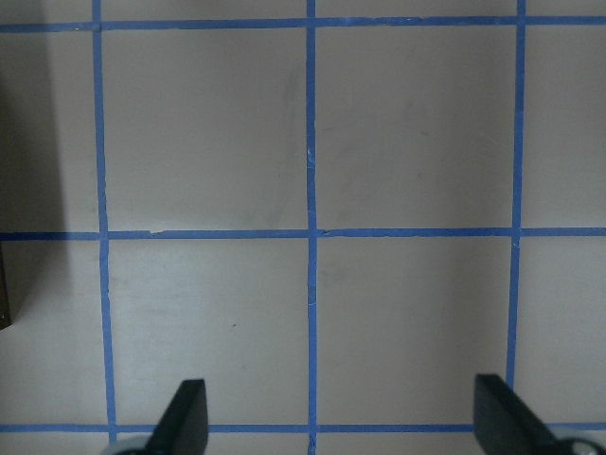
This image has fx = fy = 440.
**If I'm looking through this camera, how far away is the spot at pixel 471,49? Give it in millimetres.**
499

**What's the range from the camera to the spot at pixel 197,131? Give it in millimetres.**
509

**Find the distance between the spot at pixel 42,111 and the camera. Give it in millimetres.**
508

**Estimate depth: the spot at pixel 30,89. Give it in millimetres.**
506

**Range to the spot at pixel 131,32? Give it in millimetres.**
500

